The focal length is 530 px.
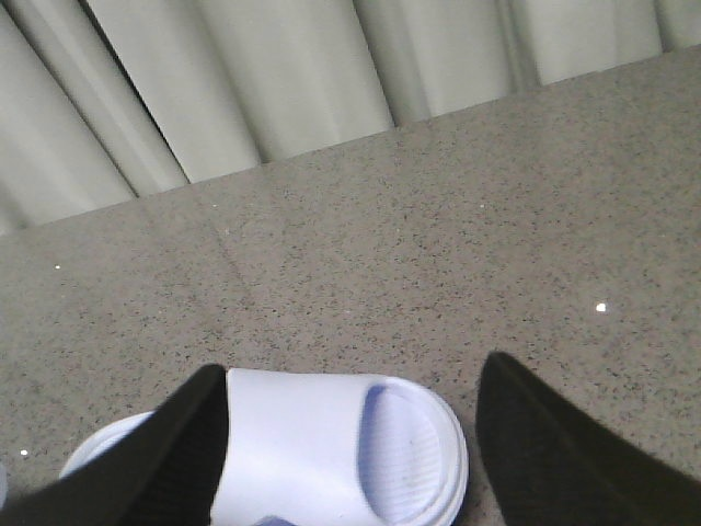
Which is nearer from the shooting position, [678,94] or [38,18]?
[678,94]

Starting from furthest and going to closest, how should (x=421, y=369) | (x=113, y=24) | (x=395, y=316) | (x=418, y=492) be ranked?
1. (x=113, y=24)
2. (x=395, y=316)
3. (x=421, y=369)
4. (x=418, y=492)

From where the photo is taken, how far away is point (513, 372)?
0.335 ft

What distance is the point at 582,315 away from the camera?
1.085 ft

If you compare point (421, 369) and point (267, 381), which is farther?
point (421, 369)

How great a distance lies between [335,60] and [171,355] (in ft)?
1.137

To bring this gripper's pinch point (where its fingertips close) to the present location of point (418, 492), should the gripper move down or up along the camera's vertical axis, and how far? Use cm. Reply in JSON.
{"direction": "down", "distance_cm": 7.9}

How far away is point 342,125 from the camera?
2.035ft

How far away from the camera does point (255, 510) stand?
246 millimetres

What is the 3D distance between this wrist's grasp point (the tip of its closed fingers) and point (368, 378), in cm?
19.0

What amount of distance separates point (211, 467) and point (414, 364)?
0.828 ft

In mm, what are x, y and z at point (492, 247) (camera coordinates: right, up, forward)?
(104, 3, 405)

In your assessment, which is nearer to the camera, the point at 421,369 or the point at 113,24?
the point at 421,369

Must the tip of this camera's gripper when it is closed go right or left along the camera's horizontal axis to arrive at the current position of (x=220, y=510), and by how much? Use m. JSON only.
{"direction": "left", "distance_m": 0.062}

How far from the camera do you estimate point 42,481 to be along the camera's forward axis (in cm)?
35.6

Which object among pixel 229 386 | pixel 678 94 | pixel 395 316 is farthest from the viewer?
pixel 678 94

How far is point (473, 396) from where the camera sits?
0.310 meters

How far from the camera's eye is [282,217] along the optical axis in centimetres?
53.7

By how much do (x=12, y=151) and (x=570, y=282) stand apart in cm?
65.8

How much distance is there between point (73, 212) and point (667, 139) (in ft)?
2.220

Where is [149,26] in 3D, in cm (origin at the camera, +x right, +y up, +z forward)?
(-21.1, 23.1, 55.6)

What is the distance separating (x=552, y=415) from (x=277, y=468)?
0.196 meters

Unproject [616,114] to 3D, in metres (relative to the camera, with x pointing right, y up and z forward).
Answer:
(0.241, 0.126, 0.499)

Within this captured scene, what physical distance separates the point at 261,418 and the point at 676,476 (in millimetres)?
232

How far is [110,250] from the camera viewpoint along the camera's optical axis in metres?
0.591

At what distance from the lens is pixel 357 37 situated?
56.7 cm

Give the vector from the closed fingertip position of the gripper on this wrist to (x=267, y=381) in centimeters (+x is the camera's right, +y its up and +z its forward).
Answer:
(-5.0, -4.1, 18.5)
